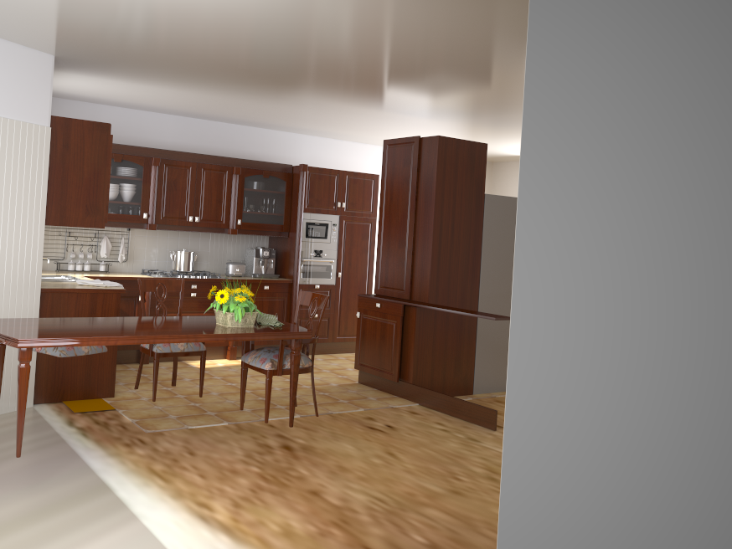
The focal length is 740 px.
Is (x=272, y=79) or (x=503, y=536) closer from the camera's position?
(x=503, y=536)

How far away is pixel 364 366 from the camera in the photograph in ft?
21.4

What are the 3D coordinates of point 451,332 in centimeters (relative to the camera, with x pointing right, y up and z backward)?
(72, -49, -632)

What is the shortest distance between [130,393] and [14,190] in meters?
1.79

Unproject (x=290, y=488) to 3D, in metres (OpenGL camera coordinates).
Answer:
(-0.39, -1.10, -3.89)

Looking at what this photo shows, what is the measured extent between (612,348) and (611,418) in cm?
17

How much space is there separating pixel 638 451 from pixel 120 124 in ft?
21.2

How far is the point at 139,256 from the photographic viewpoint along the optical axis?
7.41 m

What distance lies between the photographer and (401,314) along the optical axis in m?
6.14

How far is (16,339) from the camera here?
11.0ft

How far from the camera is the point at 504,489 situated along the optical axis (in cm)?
157

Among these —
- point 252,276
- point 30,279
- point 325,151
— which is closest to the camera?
point 30,279

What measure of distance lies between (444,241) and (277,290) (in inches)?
87.7

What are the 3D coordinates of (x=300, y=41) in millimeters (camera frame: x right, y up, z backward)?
(-387, 1376, -4288)

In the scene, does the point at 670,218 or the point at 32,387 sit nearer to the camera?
the point at 670,218

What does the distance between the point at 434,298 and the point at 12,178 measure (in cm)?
332

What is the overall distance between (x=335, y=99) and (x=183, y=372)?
109 inches

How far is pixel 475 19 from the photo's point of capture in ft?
12.1

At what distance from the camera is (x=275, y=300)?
7.71 metres

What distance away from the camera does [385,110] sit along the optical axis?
6.47m

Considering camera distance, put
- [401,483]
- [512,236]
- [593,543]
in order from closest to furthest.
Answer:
[593,543], [401,483], [512,236]

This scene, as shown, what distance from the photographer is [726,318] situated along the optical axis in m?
2.04

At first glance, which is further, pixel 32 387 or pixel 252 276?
pixel 252 276
